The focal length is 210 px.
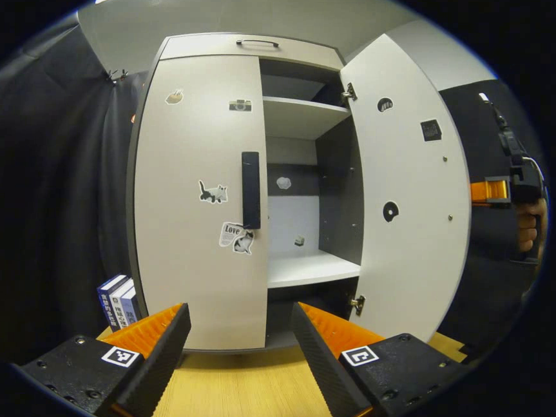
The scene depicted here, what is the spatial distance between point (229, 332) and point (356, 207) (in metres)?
0.456

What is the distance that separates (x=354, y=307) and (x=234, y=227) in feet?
1.271

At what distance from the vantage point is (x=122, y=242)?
65.1cm

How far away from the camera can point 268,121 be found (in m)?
0.534

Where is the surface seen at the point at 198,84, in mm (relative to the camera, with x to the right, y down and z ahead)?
(-152, -303, 337)

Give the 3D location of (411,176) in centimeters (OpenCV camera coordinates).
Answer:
(24.0, -6.4, 30.7)

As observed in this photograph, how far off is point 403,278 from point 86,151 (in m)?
1.076

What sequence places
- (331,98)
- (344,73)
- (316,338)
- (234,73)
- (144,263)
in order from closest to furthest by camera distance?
(316,338)
(144,263)
(234,73)
(344,73)
(331,98)

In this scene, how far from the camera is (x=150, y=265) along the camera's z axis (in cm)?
31.9

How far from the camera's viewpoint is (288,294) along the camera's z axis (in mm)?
677

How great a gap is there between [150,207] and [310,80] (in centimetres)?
58.5

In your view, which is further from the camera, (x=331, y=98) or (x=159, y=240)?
(x=331, y=98)

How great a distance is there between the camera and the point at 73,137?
419 mm

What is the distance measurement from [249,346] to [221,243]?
307mm

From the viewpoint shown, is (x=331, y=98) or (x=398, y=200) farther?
(x=331, y=98)

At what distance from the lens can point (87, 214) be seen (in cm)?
53.7

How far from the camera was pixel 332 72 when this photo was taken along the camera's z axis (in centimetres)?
45.0

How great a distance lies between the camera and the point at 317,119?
0.521 meters

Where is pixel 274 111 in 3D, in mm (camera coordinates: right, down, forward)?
(0, -277, 472)

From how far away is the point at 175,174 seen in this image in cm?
33.0

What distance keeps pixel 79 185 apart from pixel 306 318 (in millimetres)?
846

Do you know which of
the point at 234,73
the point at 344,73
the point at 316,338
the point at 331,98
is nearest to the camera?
the point at 316,338

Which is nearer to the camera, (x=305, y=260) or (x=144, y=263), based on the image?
(x=144, y=263)
